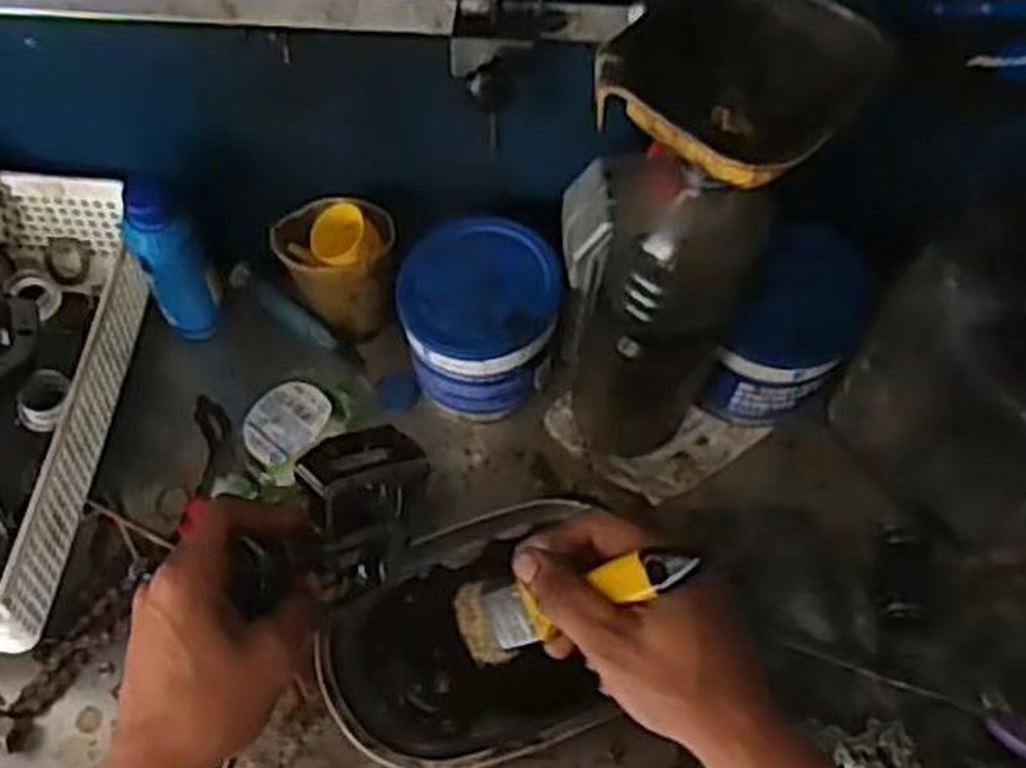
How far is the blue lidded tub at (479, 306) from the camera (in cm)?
68.5
